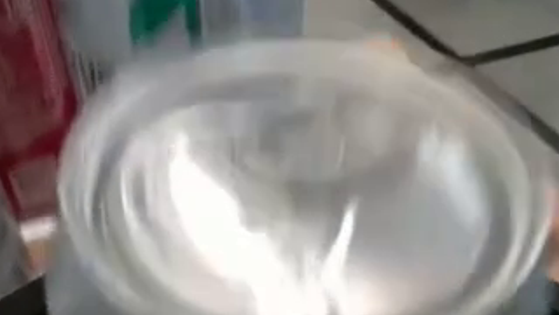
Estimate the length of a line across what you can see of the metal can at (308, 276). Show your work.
Real size ≈ 6.0 cm
Endpoints: (49, 276), (544, 276)
Size in pixels = 544 − 49 = 495 px
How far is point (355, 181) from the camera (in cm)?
7.1
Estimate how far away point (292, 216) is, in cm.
6.8
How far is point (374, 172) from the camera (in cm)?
7.1
